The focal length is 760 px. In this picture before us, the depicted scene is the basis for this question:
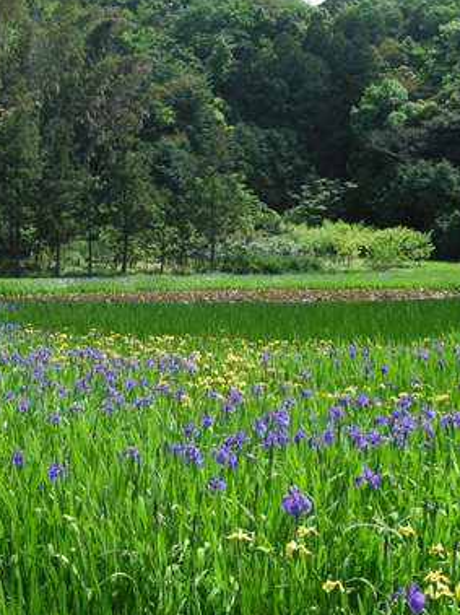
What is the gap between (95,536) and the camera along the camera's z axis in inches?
89.2

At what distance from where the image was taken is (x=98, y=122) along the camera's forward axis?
1750 inches

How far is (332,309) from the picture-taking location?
12.0 meters

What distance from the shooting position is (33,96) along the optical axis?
39684 mm

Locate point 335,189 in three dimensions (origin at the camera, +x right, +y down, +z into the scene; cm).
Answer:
(807, -897, 5922)

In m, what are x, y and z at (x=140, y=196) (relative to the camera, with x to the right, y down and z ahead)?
(-4.35, -5.38, 37.42)

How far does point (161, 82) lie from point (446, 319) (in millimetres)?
56908

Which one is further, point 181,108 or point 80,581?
point 181,108

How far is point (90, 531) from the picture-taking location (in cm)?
229

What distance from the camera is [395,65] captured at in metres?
69.7

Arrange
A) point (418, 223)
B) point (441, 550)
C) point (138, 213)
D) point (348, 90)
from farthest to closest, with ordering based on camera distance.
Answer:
point (348, 90), point (418, 223), point (138, 213), point (441, 550)

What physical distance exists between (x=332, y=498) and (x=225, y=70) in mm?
70484

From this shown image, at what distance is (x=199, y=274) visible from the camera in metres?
36.4

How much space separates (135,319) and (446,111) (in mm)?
50218

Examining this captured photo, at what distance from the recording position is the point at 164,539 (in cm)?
217

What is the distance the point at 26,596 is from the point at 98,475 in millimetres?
613

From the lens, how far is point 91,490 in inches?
104

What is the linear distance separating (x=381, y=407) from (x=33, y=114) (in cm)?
4217

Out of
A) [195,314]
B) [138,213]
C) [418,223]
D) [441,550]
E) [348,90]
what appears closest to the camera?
[441,550]

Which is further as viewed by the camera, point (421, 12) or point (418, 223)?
point (421, 12)

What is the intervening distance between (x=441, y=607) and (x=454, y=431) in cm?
195

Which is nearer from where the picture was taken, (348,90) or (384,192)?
(384,192)

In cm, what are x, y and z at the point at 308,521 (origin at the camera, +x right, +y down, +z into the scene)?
(24, 65, 230)
